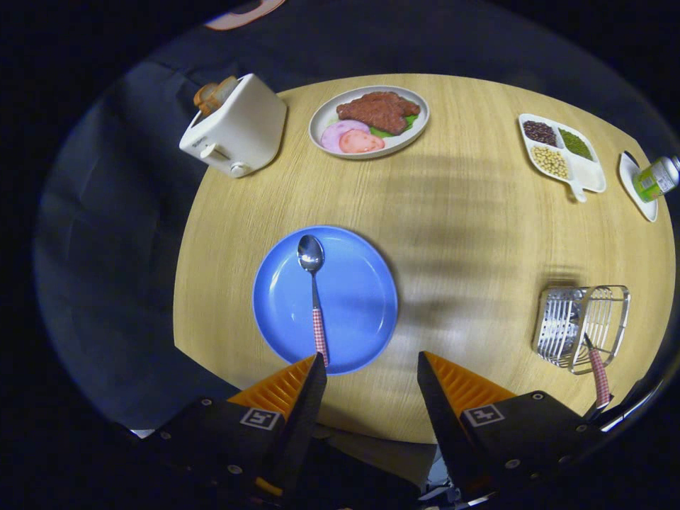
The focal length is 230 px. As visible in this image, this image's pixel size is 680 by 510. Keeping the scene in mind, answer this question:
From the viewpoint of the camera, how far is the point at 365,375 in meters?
0.27

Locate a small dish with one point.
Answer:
(626, 176)

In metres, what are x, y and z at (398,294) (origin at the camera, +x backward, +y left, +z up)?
(-0.277, -0.072, -0.056)

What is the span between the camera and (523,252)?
0.22 meters

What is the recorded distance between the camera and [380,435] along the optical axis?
0.24 metres

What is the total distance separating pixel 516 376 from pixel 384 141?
0.44 metres

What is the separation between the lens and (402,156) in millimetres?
315

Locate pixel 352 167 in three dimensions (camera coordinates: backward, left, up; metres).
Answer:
(-0.343, -0.016, 0.158)

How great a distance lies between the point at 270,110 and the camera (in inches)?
14.23

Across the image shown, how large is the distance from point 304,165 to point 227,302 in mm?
314

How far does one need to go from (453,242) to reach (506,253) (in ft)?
0.23

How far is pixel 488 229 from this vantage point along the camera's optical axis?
0.25 m

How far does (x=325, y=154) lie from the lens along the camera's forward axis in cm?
36.8

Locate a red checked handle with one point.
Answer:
(599,379)

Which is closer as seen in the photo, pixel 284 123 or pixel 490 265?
pixel 490 265

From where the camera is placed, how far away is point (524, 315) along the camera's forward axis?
0.681 ft

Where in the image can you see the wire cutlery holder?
[580,326]

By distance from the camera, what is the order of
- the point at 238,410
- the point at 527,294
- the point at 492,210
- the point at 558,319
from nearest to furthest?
1. the point at 238,410
2. the point at 558,319
3. the point at 527,294
4. the point at 492,210

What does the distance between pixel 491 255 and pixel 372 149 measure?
245mm

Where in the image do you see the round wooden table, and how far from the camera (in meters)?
[470,234], 0.256 meters

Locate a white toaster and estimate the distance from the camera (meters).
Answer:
[235, 127], 0.291 meters

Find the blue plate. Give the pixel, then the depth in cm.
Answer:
[357,297], 28.9 cm

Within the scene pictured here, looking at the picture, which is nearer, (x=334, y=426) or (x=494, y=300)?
(x=494, y=300)
